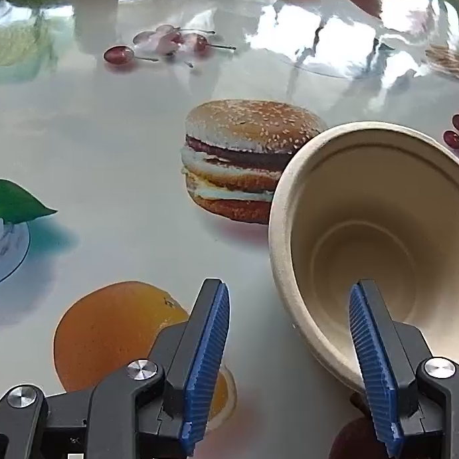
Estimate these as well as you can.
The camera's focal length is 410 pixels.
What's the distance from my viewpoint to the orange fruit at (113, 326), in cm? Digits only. 15.9
